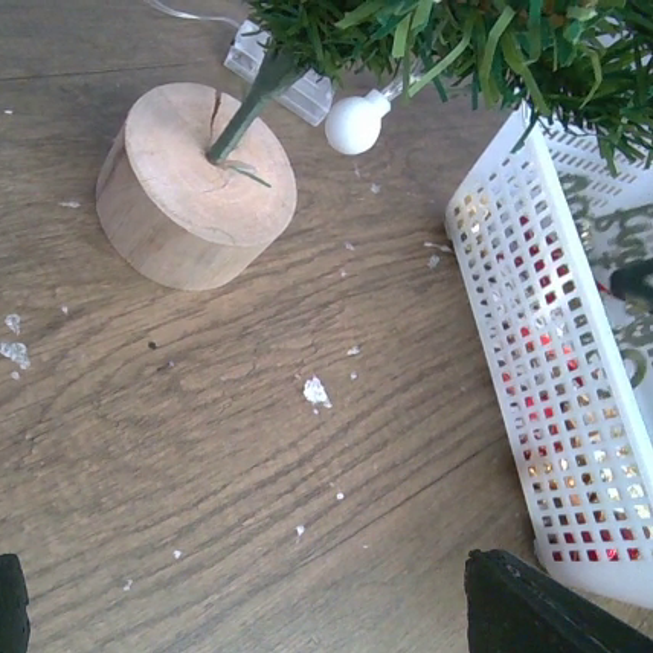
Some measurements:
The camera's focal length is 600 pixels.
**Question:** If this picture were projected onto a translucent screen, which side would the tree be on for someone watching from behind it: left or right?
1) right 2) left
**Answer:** 2)

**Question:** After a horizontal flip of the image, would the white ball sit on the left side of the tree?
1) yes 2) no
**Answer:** 2)

